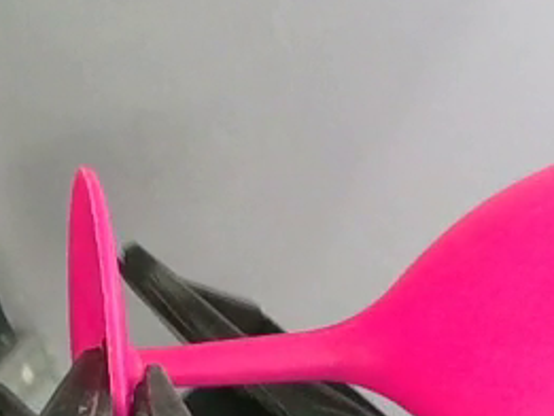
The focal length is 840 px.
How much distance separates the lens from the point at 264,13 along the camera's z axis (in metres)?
0.69

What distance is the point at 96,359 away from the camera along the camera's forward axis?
137 millimetres

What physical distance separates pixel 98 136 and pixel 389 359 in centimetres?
64.8

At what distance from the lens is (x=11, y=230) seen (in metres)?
0.82

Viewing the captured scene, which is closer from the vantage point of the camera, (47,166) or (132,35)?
(132,35)

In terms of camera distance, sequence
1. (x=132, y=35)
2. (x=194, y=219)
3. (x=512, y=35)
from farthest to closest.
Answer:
1. (x=194, y=219)
2. (x=132, y=35)
3. (x=512, y=35)

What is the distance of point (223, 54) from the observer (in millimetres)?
707

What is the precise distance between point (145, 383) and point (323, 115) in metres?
0.59

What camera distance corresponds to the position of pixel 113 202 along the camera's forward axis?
782 millimetres

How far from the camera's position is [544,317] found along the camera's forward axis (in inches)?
5.44

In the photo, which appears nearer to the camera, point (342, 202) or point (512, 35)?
point (512, 35)

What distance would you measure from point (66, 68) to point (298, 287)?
289 mm

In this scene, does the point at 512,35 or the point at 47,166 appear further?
the point at 47,166

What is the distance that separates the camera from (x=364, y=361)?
0.490ft

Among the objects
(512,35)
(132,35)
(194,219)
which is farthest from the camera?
(194,219)

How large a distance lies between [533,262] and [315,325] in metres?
0.65

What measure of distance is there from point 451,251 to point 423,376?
2.2 centimetres

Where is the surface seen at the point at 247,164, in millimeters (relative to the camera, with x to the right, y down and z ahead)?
(-28, -37, 738)

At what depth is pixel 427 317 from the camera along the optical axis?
0.477 ft

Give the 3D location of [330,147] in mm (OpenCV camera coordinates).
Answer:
(42, -49, 715)

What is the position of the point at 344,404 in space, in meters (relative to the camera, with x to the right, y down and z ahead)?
(0.019, 0.055, 0.236)

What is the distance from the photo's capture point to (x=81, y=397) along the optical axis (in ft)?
0.38

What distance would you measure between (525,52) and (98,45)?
345mm
